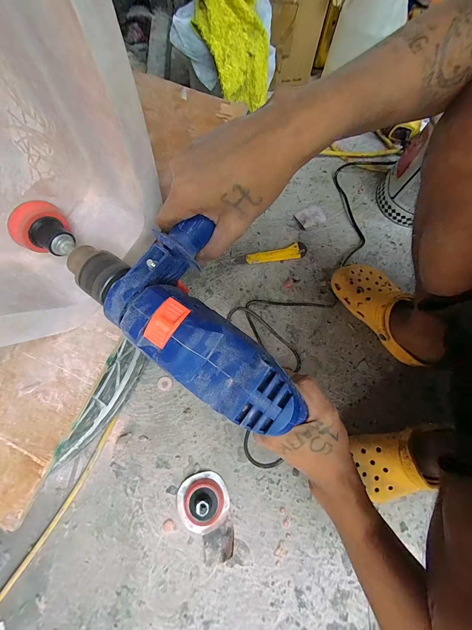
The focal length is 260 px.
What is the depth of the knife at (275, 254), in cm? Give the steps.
Edge pixels: (236, 263), (305, 246)
Actual size across the view ~ 16.9 cm
Size in the image = sqrt((305 - 236)**2 + (263 - 246)**2) = 71 px
Depth = focal length * actual size / size in the image = 260 * 16.9 / 71 = 61.9 cm
